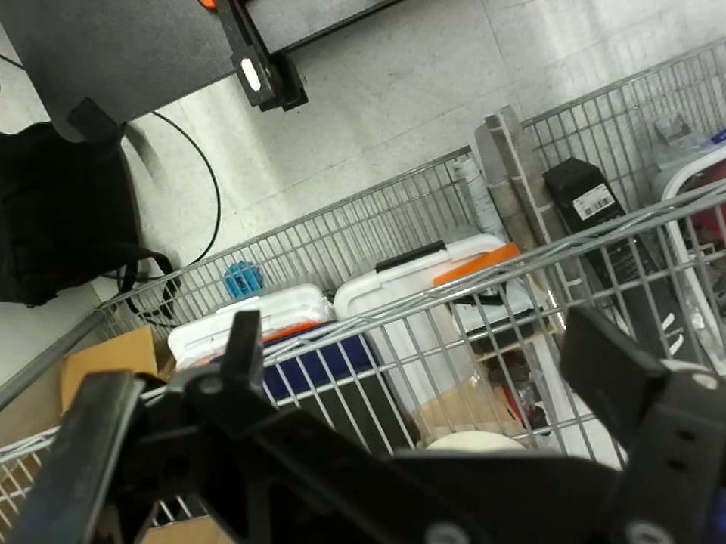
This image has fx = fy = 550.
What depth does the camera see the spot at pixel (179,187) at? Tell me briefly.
It's roughly 46.0 in from the lens.
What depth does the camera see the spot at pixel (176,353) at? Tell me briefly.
It's roughly 37.1 in from the lens.
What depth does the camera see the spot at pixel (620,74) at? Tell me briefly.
It's roughly 41.8 in from the lens.
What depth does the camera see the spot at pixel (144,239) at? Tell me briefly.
It's roughly 47.4 in from the lens.
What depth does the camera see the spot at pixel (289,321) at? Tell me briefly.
It's roughly 35.8 in from the lens.
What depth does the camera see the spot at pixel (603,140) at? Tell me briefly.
It's roughly 39.0 in from the lens.
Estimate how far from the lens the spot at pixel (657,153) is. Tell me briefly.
Around 37.4 in.
